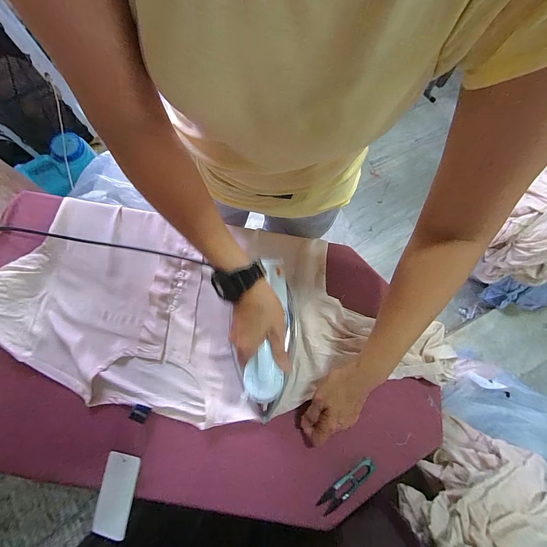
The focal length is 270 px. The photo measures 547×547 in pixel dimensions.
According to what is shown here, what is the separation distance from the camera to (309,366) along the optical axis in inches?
17.57

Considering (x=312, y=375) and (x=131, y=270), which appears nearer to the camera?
(x=312, y=375)

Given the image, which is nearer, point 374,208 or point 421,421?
point 421,421

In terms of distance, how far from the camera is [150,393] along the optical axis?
42.6 cm

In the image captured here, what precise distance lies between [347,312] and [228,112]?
1.196 ft

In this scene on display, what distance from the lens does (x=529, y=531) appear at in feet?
1.83

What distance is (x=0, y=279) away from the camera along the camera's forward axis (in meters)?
0.46

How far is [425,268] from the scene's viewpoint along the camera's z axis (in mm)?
319

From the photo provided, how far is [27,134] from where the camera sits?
1.17 metres

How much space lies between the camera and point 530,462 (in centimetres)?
69.3

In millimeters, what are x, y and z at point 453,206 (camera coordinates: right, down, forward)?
(182, -67, 268)

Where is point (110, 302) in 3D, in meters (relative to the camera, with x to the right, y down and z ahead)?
(-0.293, 0.053, 0.478)

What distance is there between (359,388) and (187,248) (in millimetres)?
379

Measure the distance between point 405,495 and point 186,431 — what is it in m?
0.67

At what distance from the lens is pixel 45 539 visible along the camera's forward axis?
2.082 feet

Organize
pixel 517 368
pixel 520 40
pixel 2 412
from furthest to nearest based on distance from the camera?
1. pixel 517 368
2. pixel 2 412
3. pixel 520 40

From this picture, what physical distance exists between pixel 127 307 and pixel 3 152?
4.423 ft

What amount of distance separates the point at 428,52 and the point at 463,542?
2.807 ft

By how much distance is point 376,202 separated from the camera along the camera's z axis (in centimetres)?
147.7

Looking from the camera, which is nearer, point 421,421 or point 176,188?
point 176,188

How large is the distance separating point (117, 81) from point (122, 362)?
1.312ft

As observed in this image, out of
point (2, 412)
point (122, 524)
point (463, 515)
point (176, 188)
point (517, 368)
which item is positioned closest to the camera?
point (176, 188)

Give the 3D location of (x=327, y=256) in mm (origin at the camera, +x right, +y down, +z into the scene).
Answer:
(106, -33, 525)
